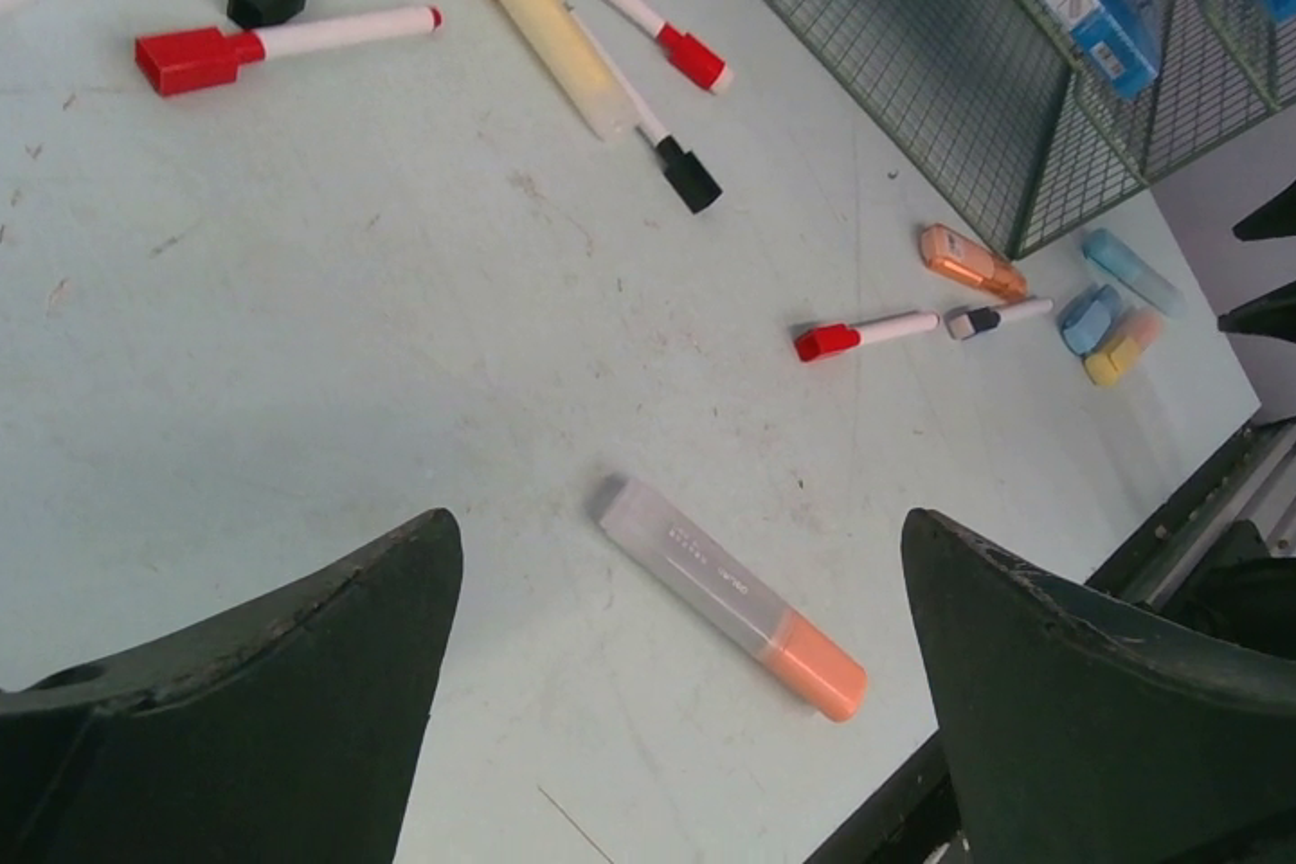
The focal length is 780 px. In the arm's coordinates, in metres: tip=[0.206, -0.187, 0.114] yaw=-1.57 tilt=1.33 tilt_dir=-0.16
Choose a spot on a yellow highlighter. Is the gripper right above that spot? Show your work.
Yellow highlighter: pixel (1107, 364)
Going straight down, the gripper lands at: (482, 614)
Error right in the picture: about 0.384 m
Error up in the picture: about 0.191 m
Picture right, in the arm's axes = (cos(yaw), sin(yaw)) = (cos(-1.57), sin(-1.57)) = (0.001, -1.000)
Picture up, in the arm's axes = (-sin(yaw), cos(yaw)) = (1.000, 0.001)
Move = error right * picture right + error up * picture up = 0.384 * (0.001, -1.000) + 0.191 * (1.000, 0.001) = (0.191, -0.384) m
New position = tip + move = (0.206, -0.187) + (0.191, -0.384) = (0.397, -0.571) m
Distance to move = sqrt(0.191^2 + (-0.384)^2) = 0.429 m
Lined up (within 0.02 m)? 0.429 >= 0.02, so no
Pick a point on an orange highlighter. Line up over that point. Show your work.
Orange highlighter: pixel (645, 526)
Going straight down, the gripper lands at: (482, 614)
Error right in the picture: about 0.050 m
Error up in the picture: about 0.033 m
Picture right, in the arm's axes = (cos(yaw), sin(yaw)) = (cos(-1.57), sin(-1.57)) = (0.001, -1.000)
Picture up, in the arm's axes = (-sin(yaw), cos(yaw)) = (1.000, 0.001)
Move = error right * picture right + error up * picture up = 0.050 * (0.001, -1.000) + 0.033 * (1.000, 0.001) = (0.033, -0.050) m
New position = tip + move = (0.206, -0.187) + (0.033, -0.050) = (0.239, -0.237) m
Distance to move = sqrt(0.033^2 + (-0.050)^2) = 0.060 m
Lined up before moving (within 0.02 m)? 0.060 >= 0.02, so no
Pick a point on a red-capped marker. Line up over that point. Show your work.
Red-capped marker: pixel (189, 62)
Going straight down, the gripper lands at: (482, 614)
Error right in the picture: about -0.111 m
Error up in the picture: about 0.150 m
Picture right, in the arm's axes = (cos(yaw), sin(yaw)) = (cos(-1.57), sin(-1.57)) = (0.001, -1.000)
Picture up, in the arm's axes = (-sin(yaw), cos(yaw)) = (1.000, 0.001)
Move = error right * picture right + error up * picture up = -0.111 * (0.001, -1.000) + 0.150 * (1.000, 0.001) = (0.150, 0.111) m
New position = tip + move = (0.206, -0.187) + (0.150, 0.111) = (0.356, -0.076) m
Distance to move = sqrt(0.150^2 + 0.111^2) = 0.187 m
Lined up before moving (within 0.02 m)? 0.187 >= 0.02, so no
